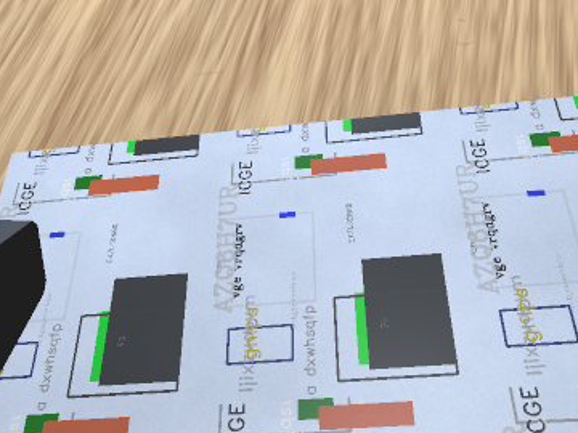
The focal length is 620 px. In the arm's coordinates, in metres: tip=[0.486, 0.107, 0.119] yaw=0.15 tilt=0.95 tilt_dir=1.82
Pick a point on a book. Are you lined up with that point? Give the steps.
Book: pixel (331, 326)
Spot straight below the gripper: (352, 370)
Offset right in the picture ≈ -0.005 m
Offset up in the picture ≈ 0.011 m
Picture right, in the arm's axes = (cos(yaw), sin(yaw)) = (cos(0.15), sin(0.15)) = (0.989, 0.149)
Picture up, in the arm's axes = (-sin(yaw), cos(yaw)) = (-0.149, 0.989)
Move = offset right · picture right + offset up · picture up = -0.005 · (0.989, 0.149) + 0.011 · (-0.149, 0.989) = (-0.007, 0.010) m
Target = tip + move = (0.486, 0.107) + (-0.007, 0.010) = (0.479, 0.117) m
Length of the move = √((-0.007)² + 0.010²) = 0.012 m
Lined up (within 0.02 m)? 0.012 < 0.02, so yes
